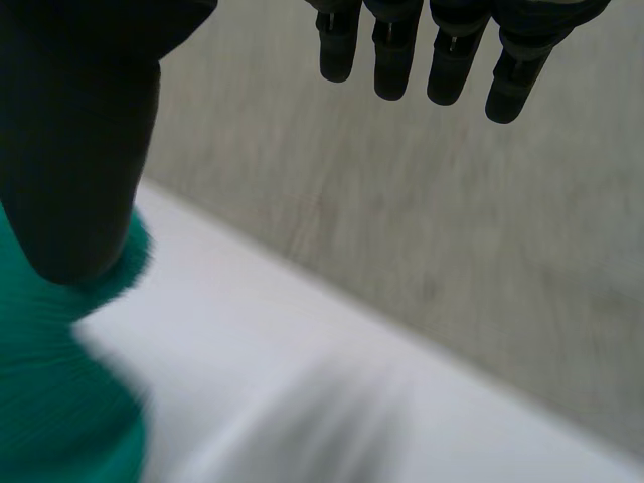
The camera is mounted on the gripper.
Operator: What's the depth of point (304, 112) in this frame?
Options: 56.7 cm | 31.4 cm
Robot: 56.7 cm
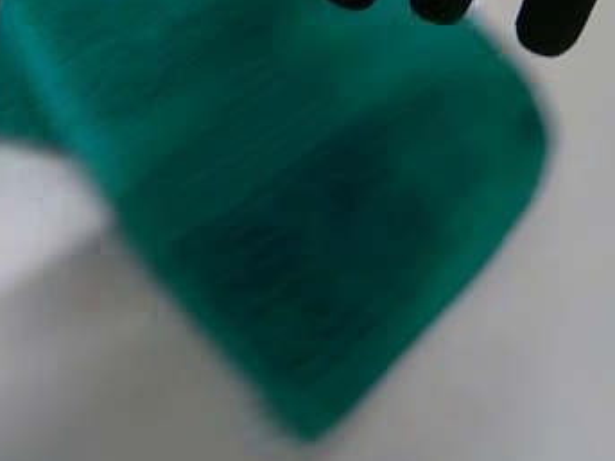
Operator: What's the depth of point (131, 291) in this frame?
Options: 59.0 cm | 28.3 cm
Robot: 28.3 cm
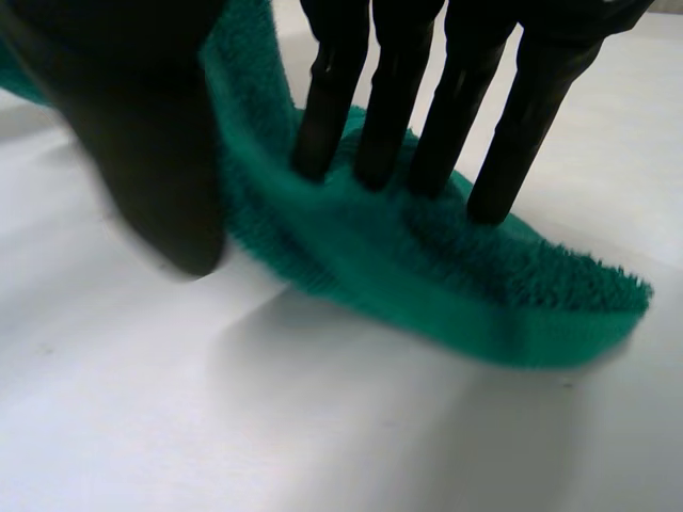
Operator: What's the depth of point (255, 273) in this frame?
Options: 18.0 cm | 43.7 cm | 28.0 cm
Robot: 28.0 cm
